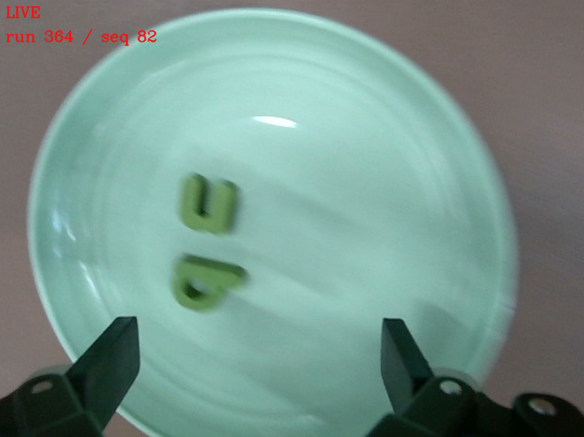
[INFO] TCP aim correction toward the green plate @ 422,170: Right by 6.6 centimetres and up by 6.8 centimetres.
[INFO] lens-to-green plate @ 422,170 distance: 16.8 centimetres.
